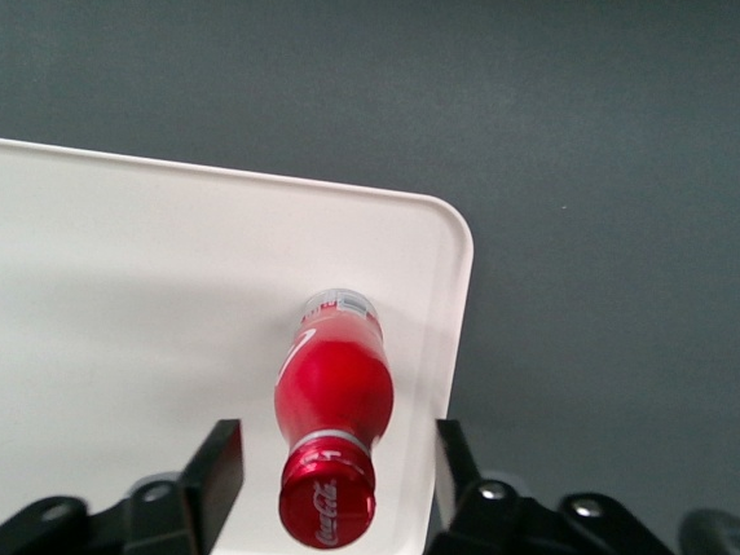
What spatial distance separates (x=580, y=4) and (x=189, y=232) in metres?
0.267

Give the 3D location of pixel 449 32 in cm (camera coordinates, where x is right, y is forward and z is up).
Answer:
(4.6, 28.7, 14.2)

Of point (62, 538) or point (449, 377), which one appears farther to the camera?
point (449, 377)

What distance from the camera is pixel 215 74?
0.281 metres

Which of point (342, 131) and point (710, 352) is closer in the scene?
point (342, 131)

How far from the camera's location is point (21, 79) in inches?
10.73

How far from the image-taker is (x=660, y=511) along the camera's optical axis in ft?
1.151

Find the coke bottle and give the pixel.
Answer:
[331,392]

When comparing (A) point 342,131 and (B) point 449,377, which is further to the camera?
(B) point 449,377

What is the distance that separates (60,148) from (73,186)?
0.074 ft

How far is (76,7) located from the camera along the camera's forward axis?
269mm

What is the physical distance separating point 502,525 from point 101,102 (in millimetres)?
295

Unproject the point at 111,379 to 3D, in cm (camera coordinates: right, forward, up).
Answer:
(-16.0, 30.6, -6.3)

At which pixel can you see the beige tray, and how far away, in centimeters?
(97,282), 29.5 centimeters

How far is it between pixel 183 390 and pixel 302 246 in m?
0.117

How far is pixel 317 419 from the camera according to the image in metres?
0.164

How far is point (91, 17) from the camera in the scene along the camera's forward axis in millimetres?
270

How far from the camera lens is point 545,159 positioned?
304 mm

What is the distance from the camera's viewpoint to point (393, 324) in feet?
1.032
